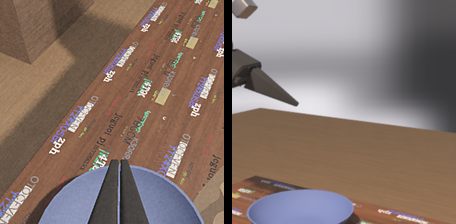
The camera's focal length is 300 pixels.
Please determine how far apart the spot at <172, 95> and the bowl at <163, 214> are. Answer: ~0.195 m.
Say how far the spot at <32, 93> is from the spot at <15, 134>. Answer: ~0.271 m.
In three-dimensional space, how far apart are the spot at <114, 28> and the spot at <53, 218>? Answer: ~1.821 m.
The bowl at <163, 214> or the spot at <114, 28>: which one is farther away from the camera? Answer: The spot at <114, 28>.
How far is the spot at <15, 134> from me, looking through this camera? Answer: ~1.493 m.
What's the camera depth reading for the spot at <82, 159>? Answer: ~0.405 m.
What is the depth value of the spot at <172, 95>? Answer: ~0.474 m.
How far from the camera would you say the spot at <53, 218> is? Answer: ~0.332 m.
